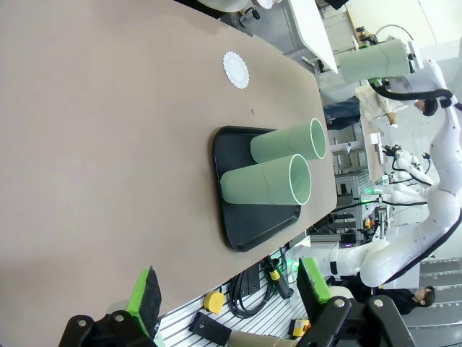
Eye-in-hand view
Question: How wide does the hand have to open to take the pale mint-green plastic tumbler at (279, 181)?
Answer: About 72 millimeters

Question: The pale mint-green plastic tumbler at (279, 181) is how far from the tray at (247, 224)?
Answer: About 189 millimeters

Question: Is the tray farther from the camera than the pale mint-green plastic tumbler at (279, 181), or is it the other way around?
Answer: The tray

Question: Give the true size of the pale mint-green plastic tumbler at (279, 181) along its longest axis.
Answer: About 169 millimeters

